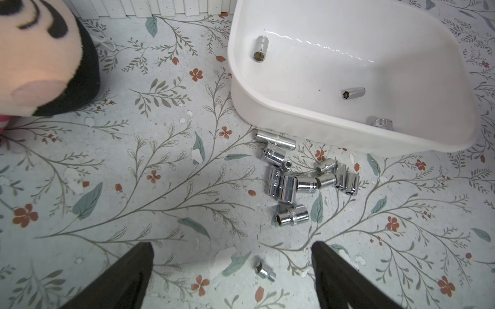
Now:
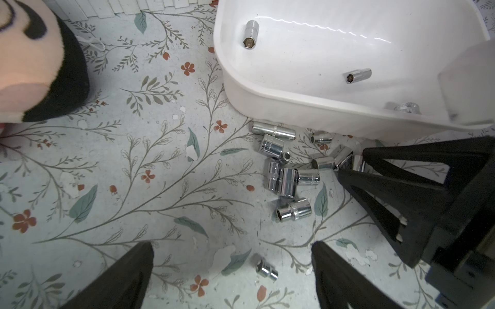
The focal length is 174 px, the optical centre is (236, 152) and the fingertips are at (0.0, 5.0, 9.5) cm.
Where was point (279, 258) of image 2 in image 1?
[277, 261]
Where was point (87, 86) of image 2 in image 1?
[98, 85]
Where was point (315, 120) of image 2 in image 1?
[314, 133]
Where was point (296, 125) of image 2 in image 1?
[296, 135]
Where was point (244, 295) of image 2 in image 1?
[243, 296]
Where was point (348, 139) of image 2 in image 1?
[343, 151]
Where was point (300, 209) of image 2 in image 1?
[298, 215]
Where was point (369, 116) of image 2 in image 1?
[364, 132]
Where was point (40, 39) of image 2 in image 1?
[62, 38]
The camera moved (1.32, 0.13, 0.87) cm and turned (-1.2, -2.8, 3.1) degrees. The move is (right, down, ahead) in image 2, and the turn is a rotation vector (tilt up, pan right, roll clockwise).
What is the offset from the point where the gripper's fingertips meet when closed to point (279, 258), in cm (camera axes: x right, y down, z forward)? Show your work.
In image 1: (277, 261)
Lens distortion: small
With the camera's turn undone = (277, 261) rotated by (1.2, 2.8, -3.1) degrees = (291, 255)
Disparity in x = 291 - 279 = 12 px
Pixels from centre = 291 - 236 = 55 px
Depth = (focal length · move right - pixels from centre · move ahead) / disparity = (174 · 1.32 - 55 · 0.87) / 12 = (229.68 - 47.85) / 12 = 181.83 / 12 = 15.2 cm
Right of the camera ≈ 3.9 cm
Down from the camera ≈ 8.7 cm
Offset = (right, down, depth) - fingertips = (3.9, 8.7, 15.2) - (0.0, 5.0, 9.5) = (3.9, 3.7, 5.7) cm
Between the fingers? no
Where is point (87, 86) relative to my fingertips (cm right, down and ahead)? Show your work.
In image 1: (98, 85)
Lens distortion: small
With the camera's turn undone = (98, 85) rotated by (1.2, 2.8, -3.1) degrees = (107, 90)
Disparity in x = 107 - 87 = 20 px
Pixels from centre = 107 - 236 = -129 px
Depth = (focal length · move right - pixels from centre · move ahead) / disparity = (174 · 1.32 - (-129) · 0.87) / 20 = (229.68 - (-112.23)) / 20 = 341.91 / 20 = 17.1 cm
Right of the camera ≈ -14.6 cm
Down from the camera ≈ -6.2 cm
Offset = (right, down, depth) - fingertips = (-14.6, -6.2, 17.1) - (0.0, 5.0, 9.5) = (-14.6, -11.2, 7.6) cm
Between the fingers? no
